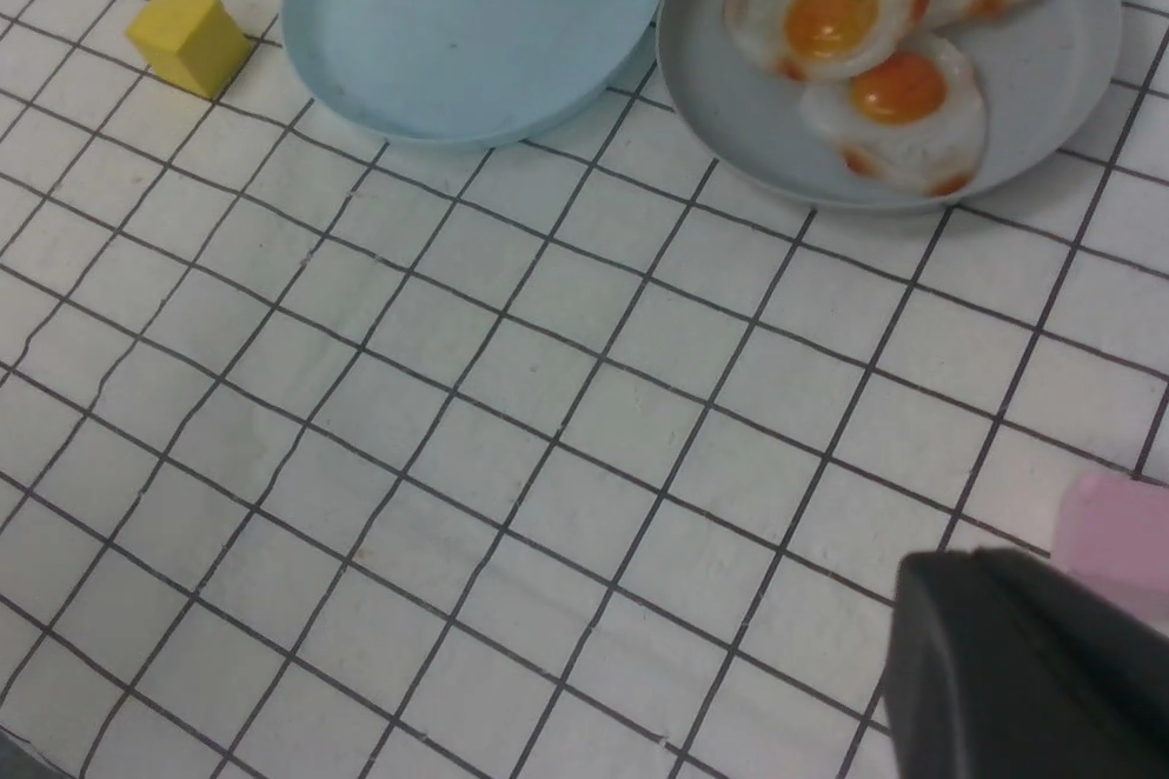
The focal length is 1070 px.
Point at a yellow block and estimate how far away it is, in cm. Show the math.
Location: (187, 39)
Opposite edges: (157, 73), (222, 7)
Size in pixels = sqrt((222 - 157)^2 + (73 - 7)^2) = 93 px
Real size ≈ 4.6 cm
Distance = focal length * real size / size in pixels = 1070 * 4.6 / 93 = 52.9 cm
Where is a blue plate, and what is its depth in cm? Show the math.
Location: (459, 30)
Opposite edges: (285, 38), (639, 38)
Size in pixels = 639 - 285 = 354 px
Real size ≈ 17.2 cm
Distance = focal length * real size / size in pixels = 1070 * 17.2 / 354 = 52.0 cm
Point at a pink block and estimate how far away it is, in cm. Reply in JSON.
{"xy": [1129, 521], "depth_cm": 33.6}
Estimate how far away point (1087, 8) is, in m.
0.447
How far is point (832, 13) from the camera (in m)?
0.457
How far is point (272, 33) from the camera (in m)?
0.541
